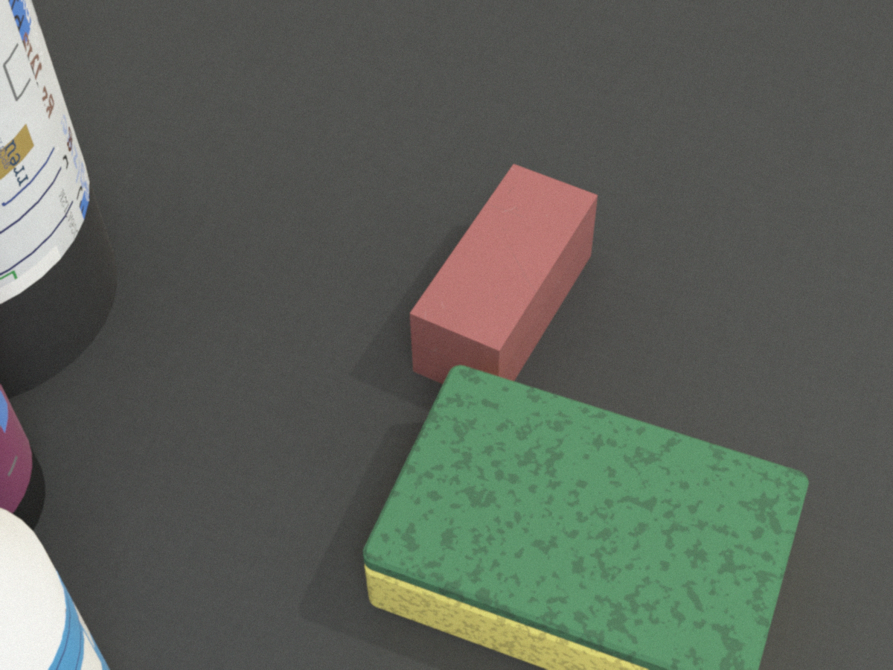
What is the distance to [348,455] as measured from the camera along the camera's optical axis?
38.5cm

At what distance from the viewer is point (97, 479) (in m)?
0.382

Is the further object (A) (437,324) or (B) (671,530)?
(A) (437,324)

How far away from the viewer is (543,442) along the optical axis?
1.161 ft

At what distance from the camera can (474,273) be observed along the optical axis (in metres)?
0.389

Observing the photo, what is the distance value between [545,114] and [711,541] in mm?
188

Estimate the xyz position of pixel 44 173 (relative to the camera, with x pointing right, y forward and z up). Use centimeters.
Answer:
(-10.8, 35.9, 4.3)

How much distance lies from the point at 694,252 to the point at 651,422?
6.8 cm

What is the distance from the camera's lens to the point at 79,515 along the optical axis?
37.5 centimetres

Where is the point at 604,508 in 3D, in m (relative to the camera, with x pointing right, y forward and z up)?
(0.040, 0.342, -0.044)

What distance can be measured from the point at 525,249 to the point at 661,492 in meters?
0.088

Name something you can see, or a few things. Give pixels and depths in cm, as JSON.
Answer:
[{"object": "block", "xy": [504, 278], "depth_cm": 38.7}]

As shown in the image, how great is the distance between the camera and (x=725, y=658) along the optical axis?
1.040 ft

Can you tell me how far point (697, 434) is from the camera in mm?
388

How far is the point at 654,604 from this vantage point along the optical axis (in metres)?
0.325

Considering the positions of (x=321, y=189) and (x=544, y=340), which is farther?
(x=321, y=189)

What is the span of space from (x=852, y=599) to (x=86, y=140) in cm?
29.2

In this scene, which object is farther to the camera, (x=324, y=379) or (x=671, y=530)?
(x=324, y=379)
